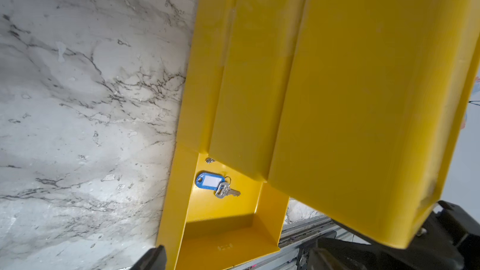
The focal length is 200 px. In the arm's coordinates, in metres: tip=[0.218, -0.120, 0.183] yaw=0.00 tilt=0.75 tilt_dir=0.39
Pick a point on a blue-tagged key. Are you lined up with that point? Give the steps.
Blue-tagged key: pixel (208, 180)
Spot straight below the gripper: (135, 166)
Offset right in the picture: about 0.089 m
Offset up in the picture: about -0.036 m
Picture right, in the arm's axes = (cos(yaw), sin(yaw)) = (cos(0.00), sin(0.00)) = (1.000, 0.000)
Picture up, in the arm's axes = (-sin(yaw), cos(yaw)) = (0.000, 1.000)
Move = offset right * picture right + offset up * picture up = 0.089 * (1.000, 0.000) + (-0.036) * (0.000, 1.000) = (0.089, -0.036) m
Target = tip + move = (0.218, -0.120) + (0.089, -0.036) = (0.307, -0.156) m
Distance to move = sqrt(0.089^2 + (-0.036)^2) = 0.096 m
Lined up (within 0.02 m)? 0.096 >= 0.02, so no
